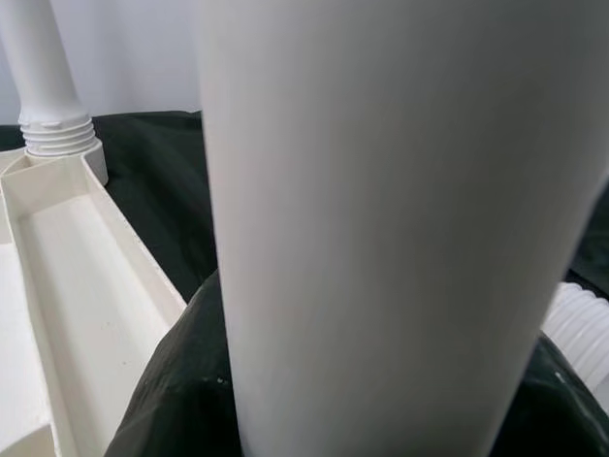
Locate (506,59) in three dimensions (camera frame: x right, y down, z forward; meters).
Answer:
(0.020, -0.016, 0.038)

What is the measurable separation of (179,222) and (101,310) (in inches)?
4.91

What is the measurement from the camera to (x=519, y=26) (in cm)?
3.7

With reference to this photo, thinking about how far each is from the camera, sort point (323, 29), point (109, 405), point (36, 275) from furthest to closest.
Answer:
point (36, 275)
point (109, 405)
point (323, 29)

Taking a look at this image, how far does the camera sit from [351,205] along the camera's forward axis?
0.045 m

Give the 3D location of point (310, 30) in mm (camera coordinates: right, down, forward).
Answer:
(1, -20, 40)

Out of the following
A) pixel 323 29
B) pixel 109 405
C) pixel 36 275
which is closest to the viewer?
pixel 323 29

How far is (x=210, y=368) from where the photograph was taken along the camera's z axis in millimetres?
59

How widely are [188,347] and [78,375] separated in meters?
0.182

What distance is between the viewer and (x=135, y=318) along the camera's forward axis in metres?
0.240

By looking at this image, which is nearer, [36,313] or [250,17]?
[250,17]

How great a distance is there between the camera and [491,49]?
1.48 inches

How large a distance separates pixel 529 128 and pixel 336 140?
2.0 centimetres

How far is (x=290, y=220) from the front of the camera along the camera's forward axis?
49 mm

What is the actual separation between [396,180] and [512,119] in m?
0.013

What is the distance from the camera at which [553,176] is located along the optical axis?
0.148 ft

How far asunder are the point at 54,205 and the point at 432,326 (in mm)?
375

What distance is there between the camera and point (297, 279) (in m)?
0.051

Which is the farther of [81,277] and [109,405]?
[81,277]

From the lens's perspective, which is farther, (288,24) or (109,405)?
(109,405)

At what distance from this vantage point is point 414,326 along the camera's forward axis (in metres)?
0.051

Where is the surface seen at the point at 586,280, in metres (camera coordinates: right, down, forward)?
(0.199, 0.037, 0.279)

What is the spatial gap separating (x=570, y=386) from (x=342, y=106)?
5.9cm
